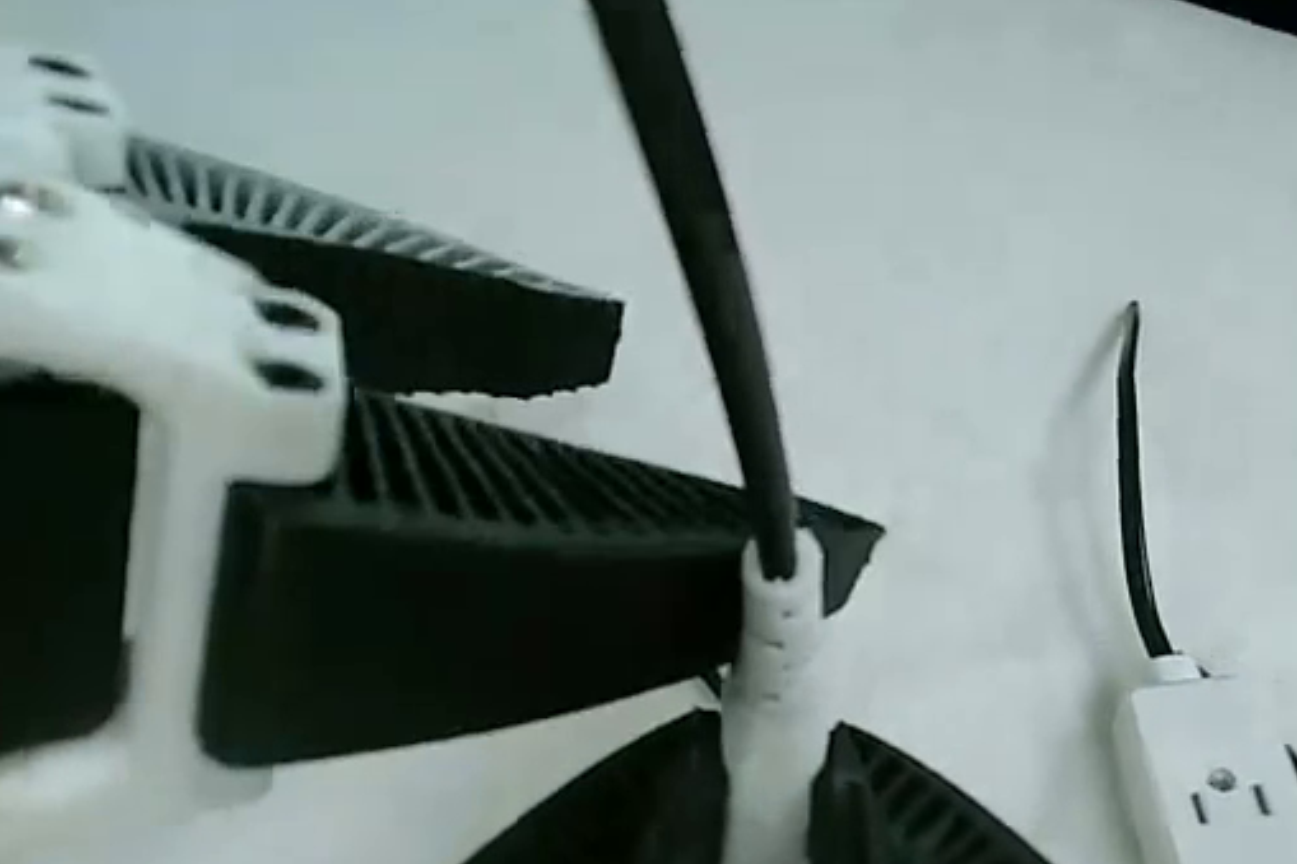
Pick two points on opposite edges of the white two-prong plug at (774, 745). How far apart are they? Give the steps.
Physical size ≈ 1.1 cm
Edges: (723, 740), (824, 751)
Size in pixels = √((824 − 723)² + (751 − 740)²) = 102 px
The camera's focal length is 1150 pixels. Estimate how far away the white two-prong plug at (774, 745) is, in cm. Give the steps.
Depth = focal length × physical size ÷ size in pixels = 1150 × 1.1 ÷ 102 = 12.4 cm
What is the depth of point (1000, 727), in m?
0.261
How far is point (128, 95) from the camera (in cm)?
45.8
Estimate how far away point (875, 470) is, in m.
0.313
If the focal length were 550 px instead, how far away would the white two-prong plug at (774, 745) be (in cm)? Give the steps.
Depth = focal length × physical size ÷ size in pixels = 550 × 1.1 ÷ 102 = 5.9 cm
